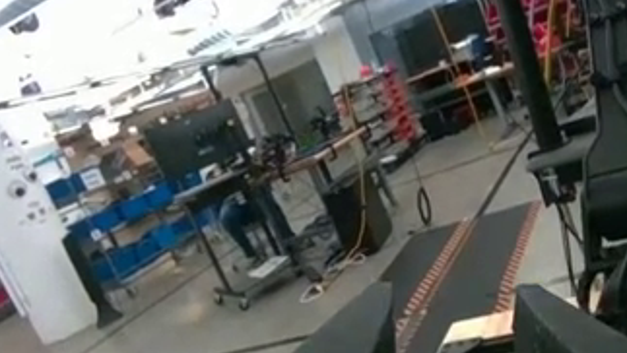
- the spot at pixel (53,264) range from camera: 5.84 m.
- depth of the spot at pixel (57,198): 5.95 m.
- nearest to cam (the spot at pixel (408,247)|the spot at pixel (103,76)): The spot at pixel (408,247).
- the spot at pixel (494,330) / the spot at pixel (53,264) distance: 5.60 m.
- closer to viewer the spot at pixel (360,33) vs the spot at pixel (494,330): The spot at pixel (494,330).
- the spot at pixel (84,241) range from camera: 5.90 m.
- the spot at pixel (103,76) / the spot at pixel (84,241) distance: 1.48 m.
